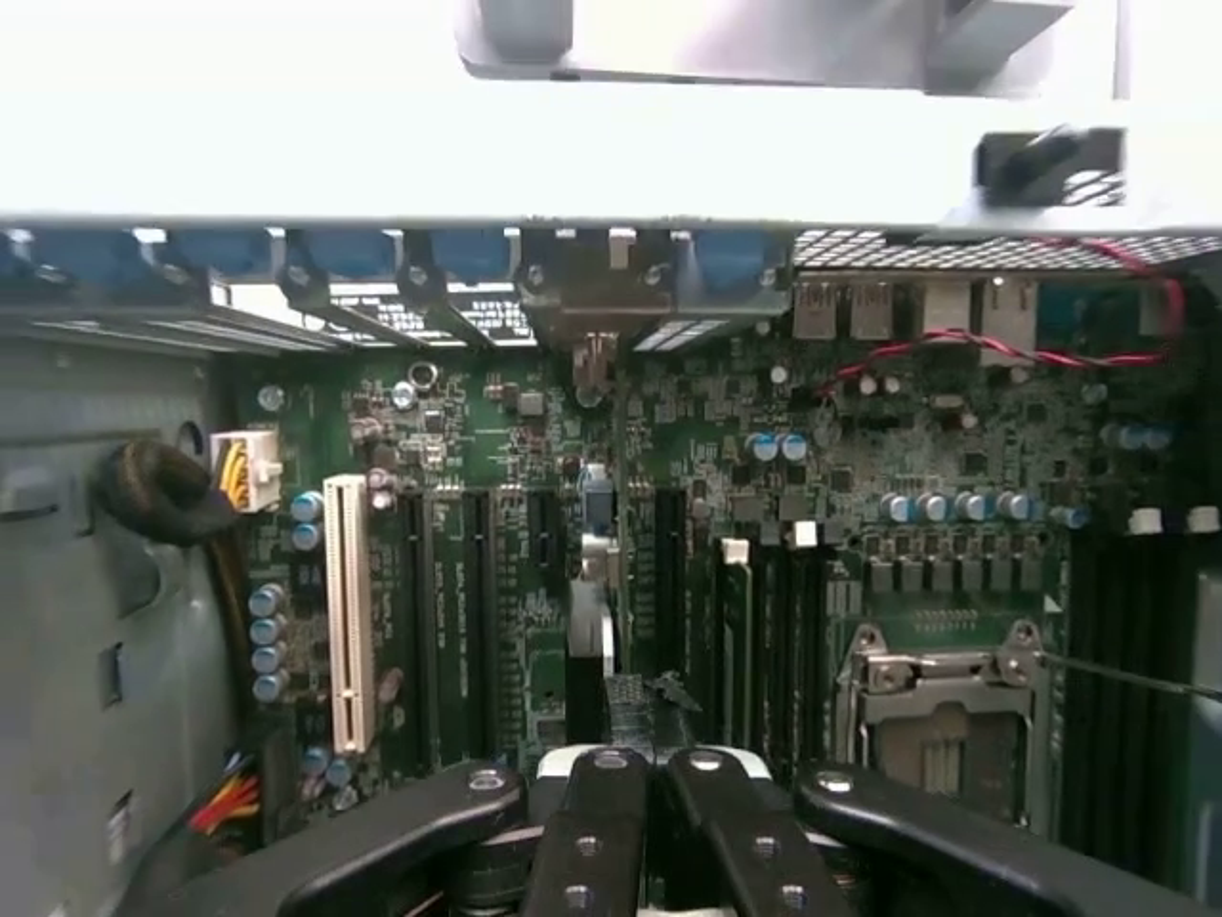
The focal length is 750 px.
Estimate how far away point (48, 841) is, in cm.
15.9
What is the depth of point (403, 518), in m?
0.235
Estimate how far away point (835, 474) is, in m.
0.248
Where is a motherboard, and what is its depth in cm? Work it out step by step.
Position in the image: (821, 524)
Endpoints: (249, 547), (1068, 555)
Size in pixels = √((1068 - 249)² + (555 - 547)²) = 819 px
True size ≈ 27.3 cm
Depth = focal length · true size / size in pixels = 750 · 27.3 / 819 = 25.0 cm
